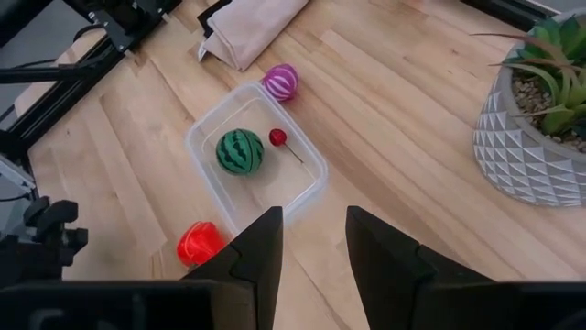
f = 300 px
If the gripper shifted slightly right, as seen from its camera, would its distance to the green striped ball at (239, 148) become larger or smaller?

larger

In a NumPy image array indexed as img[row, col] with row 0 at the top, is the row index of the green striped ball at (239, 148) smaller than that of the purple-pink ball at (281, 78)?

no

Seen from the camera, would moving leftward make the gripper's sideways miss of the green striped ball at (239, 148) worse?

no

